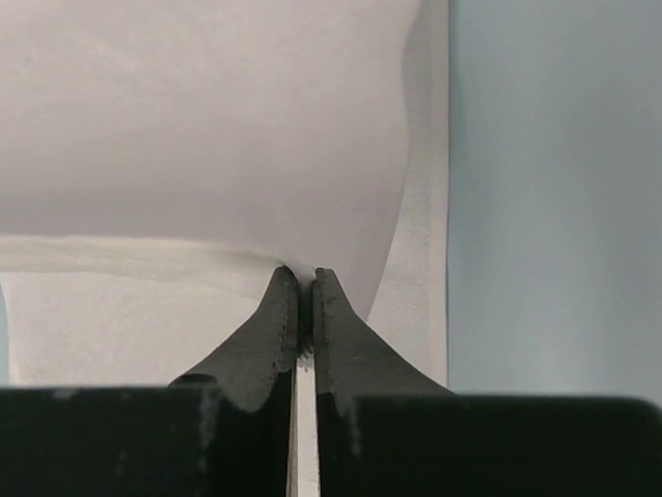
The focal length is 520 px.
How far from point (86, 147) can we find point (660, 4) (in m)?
0.34

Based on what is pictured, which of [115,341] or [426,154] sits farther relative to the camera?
[115,341]

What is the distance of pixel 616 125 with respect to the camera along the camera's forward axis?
0.761 feet

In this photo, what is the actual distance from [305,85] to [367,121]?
1.67 inches

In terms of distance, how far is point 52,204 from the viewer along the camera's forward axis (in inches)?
13.84

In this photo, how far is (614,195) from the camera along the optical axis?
0.23 m

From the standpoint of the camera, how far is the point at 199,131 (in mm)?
318

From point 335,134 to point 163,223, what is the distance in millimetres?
125

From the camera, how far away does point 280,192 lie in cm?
29.6

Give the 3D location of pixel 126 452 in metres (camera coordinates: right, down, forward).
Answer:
(-0.014, 0.013, 0.033)

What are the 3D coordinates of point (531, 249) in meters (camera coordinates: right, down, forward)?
(0.094, 0.001, 0.247)

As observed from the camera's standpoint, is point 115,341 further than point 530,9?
Yes

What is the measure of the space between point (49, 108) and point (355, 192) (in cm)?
24.7

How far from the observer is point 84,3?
0.35m

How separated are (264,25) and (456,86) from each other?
11.6cm

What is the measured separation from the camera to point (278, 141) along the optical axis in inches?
11.70

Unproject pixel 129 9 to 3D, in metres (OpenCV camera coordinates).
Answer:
(-0.133, -0.156, 0.335)

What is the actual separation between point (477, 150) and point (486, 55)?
0.149ft

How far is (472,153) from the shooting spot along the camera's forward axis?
25.6 cm

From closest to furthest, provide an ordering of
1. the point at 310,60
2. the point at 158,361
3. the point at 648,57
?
the point at 648,57
the point at 310,60
the point at 158,361

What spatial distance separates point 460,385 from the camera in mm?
264

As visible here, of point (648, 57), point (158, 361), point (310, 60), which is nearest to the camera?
point (648, 57)

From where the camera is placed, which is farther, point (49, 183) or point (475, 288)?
point (49, 183)
